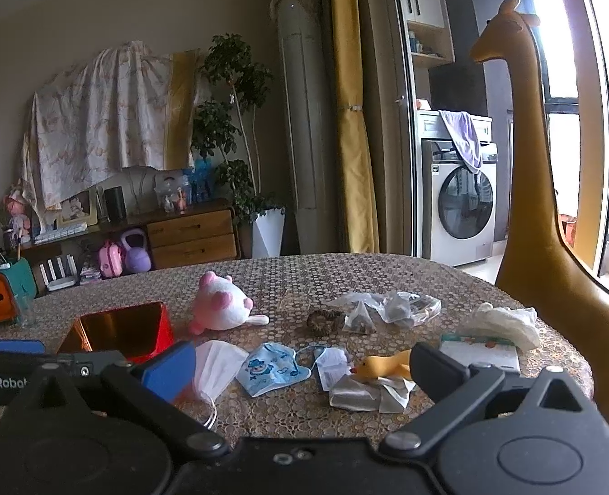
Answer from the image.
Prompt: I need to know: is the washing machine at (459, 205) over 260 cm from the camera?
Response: no

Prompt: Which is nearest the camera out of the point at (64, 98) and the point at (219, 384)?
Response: the point at (219, 384)

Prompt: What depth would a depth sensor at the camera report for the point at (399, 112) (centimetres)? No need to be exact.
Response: 167 cm

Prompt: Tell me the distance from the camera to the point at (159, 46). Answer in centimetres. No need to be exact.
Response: 178 cm

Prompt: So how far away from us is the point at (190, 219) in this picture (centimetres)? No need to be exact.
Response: 187 cm

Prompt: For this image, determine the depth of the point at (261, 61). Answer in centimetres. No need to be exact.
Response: 193 cm

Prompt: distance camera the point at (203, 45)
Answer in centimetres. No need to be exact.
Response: 185 cm

